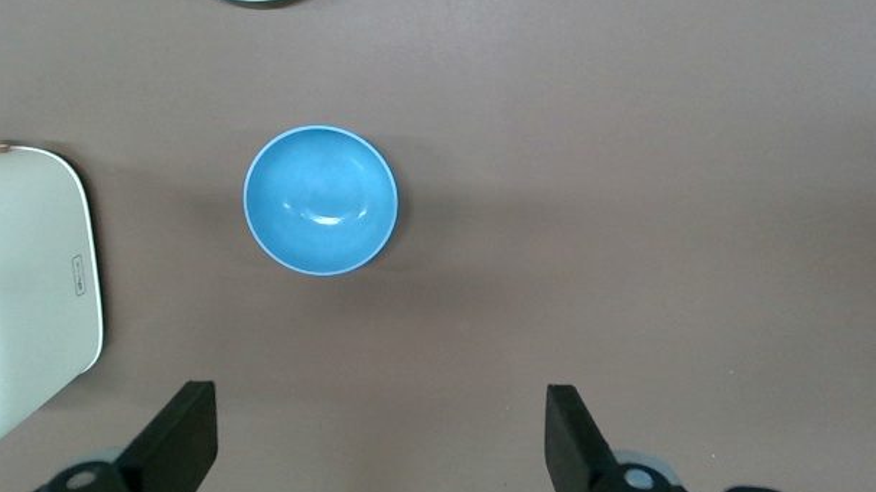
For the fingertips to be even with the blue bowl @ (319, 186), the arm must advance 373 mm.
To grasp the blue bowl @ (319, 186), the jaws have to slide left.
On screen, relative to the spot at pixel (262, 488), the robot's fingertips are higher.
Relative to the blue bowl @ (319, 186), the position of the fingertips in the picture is lower.
